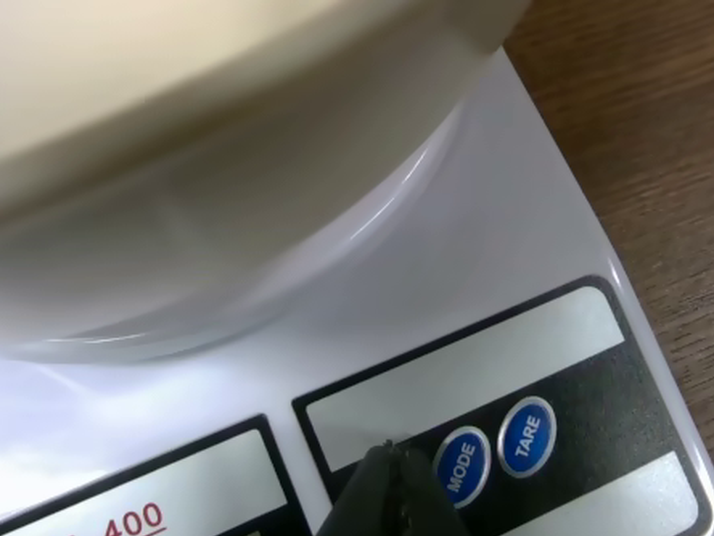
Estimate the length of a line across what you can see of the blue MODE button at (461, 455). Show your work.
Physical size: about 1.2 cm
Edges: (450, 433), (480, 492)
Size in the image = sqrt((480 - 450)^2 + (492 - 433)^2) = 66 px
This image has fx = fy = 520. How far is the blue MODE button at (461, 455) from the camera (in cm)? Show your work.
Distance = focal length * physical size / size in the image = 520 * 1.2 / 66 = 9.5 cm
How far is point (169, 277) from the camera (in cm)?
10.4
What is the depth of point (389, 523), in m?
0.073
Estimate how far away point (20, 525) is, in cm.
9.0
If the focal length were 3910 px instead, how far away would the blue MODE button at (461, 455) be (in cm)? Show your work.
Distance = focal length * physical size / size in the image = 3910 * 1.2 / 66 = 71.1 cm
